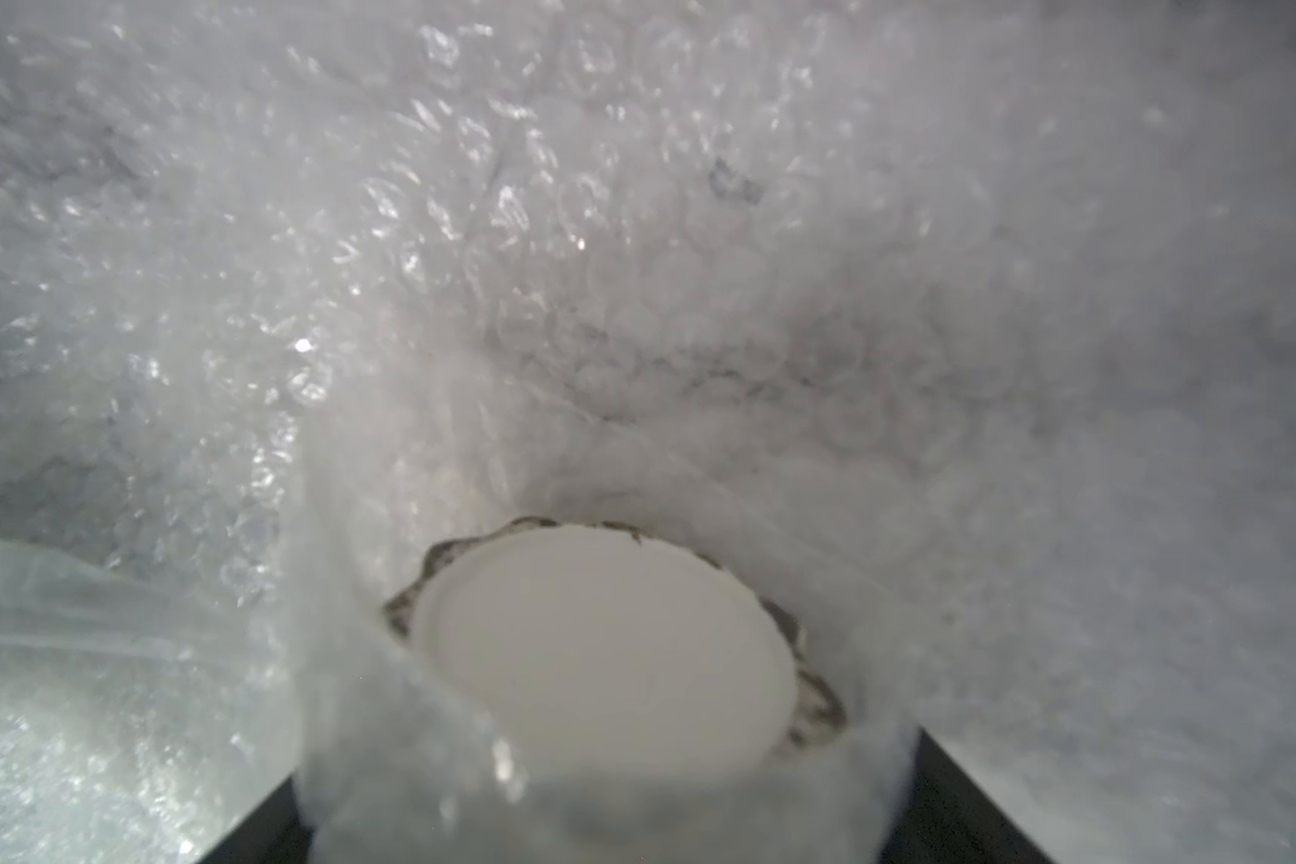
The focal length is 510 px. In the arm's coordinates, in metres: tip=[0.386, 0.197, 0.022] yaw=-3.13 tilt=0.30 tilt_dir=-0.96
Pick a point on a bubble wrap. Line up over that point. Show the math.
Bubble wrap: at (921, 265)
Where the gripper would land: (622, 678)
Error right in the picture ≈ 0.048 m
Error up in the picture ≈ 0.078 m
Picture right, in the arm's axes = (cos(yaw), sin(yaw)) = (cos(-3.13), sin(-3.13)) = (-1.000, -0.012)
Picture up, in the arm's axes = (-sin(yaw), cos(yaw)) = (0.012, -1.000)
Move = error right * picture right + error up * picture up = 0.048 * (-1.000, -0.012) + 0.078 * (0.012, -1.000) = (-0.047, -0.079) m
Goal = tip + move = (0.386, 0.197) + (-0.047, -0.079) = (0.339, 0.118) m
Distance to move = sqrt((-0.047)^2 + (-0.079)^2) = 0.092 m
Lined up before moving (within 0.02 m)? 0.092 >= 0.02, so no
